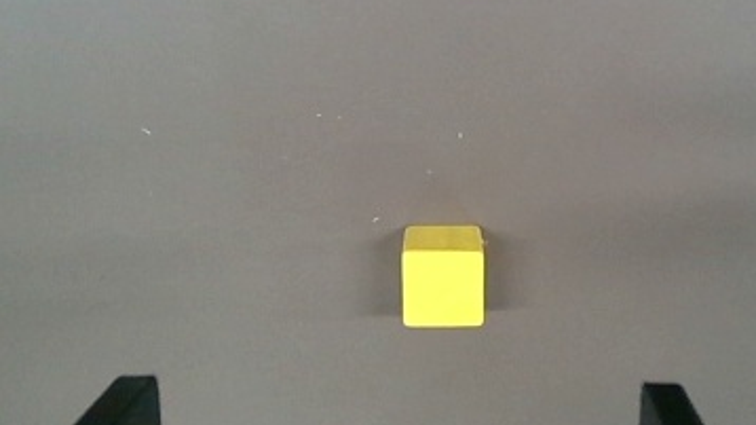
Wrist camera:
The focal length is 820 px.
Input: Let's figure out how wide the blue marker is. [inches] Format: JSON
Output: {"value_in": null}
